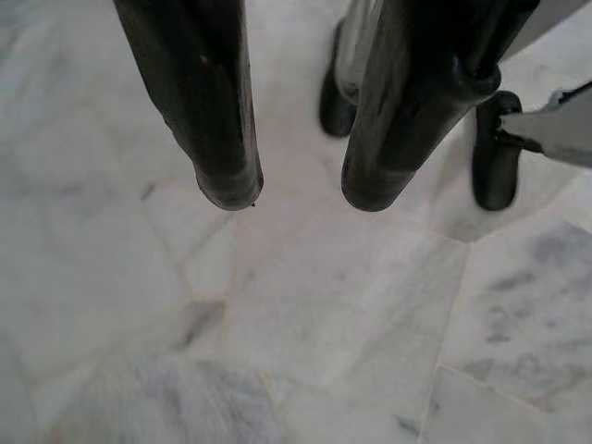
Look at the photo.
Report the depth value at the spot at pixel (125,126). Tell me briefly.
Estimated at 61.0 centimeters.
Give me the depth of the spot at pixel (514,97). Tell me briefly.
It's roughly 57.5 centimeters from the lens.
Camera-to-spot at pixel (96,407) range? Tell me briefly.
The depth is 63.5 centimeters.
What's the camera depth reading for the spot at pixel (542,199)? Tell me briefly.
60.7 centimeters.
